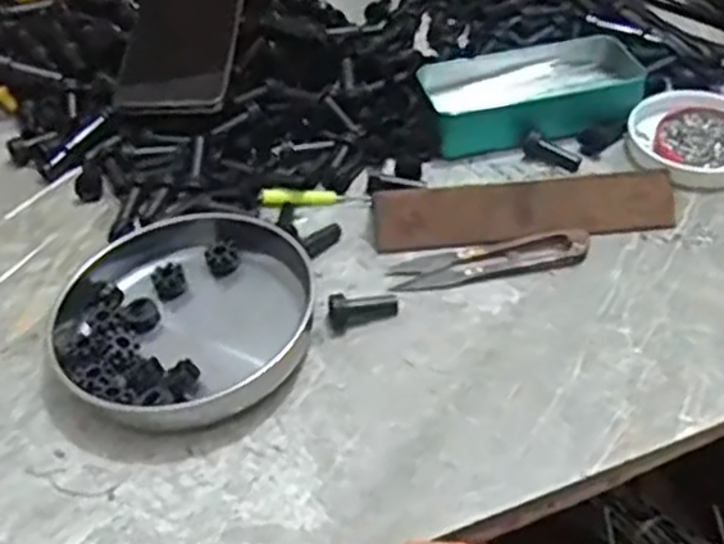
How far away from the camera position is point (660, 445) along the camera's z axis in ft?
1.328

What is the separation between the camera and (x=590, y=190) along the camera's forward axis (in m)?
0.513

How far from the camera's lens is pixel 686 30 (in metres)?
0.689

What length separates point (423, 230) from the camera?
0.513 meters

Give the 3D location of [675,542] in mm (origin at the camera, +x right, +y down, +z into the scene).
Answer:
(425, 365, 1135)

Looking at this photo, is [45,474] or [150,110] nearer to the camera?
[45,474]

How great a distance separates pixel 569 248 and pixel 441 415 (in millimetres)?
141

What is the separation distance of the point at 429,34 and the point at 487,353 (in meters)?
0.354

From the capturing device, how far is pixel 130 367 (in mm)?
450

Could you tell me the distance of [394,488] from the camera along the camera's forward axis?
0.396 m

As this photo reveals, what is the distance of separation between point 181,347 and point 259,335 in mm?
54

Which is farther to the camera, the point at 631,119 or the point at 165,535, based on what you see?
the point at 631,119

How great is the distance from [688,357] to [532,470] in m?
0.112

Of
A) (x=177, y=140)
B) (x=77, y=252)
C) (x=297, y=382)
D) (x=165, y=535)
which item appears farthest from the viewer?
(x=177, y=140)

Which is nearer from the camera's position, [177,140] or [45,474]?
[45,474]

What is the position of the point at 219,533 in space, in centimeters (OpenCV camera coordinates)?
(-6.5, 11.9, 38.8)

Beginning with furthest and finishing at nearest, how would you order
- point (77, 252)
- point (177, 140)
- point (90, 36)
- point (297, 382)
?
1. point (90, 36)
2. point (177, 140)
3. point (77, 252)
4. point (297, 382)

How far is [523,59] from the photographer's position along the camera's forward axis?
632 mm

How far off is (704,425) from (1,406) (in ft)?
1.181

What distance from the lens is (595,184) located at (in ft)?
1.682

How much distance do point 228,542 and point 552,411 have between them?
169mm

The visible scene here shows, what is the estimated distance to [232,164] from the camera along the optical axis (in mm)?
578

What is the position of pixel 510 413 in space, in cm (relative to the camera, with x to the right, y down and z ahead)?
(7.5, 7.1, 42.3)
